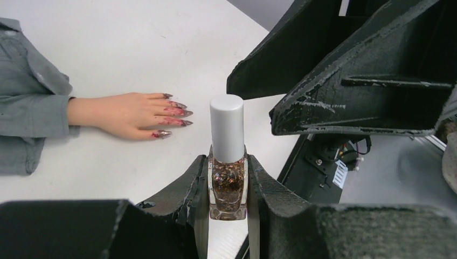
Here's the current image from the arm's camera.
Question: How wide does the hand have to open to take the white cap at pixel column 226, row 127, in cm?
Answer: 1.5

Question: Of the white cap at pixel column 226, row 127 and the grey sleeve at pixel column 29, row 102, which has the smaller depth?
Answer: white cap

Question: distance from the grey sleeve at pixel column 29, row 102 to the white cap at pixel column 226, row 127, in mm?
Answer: 378

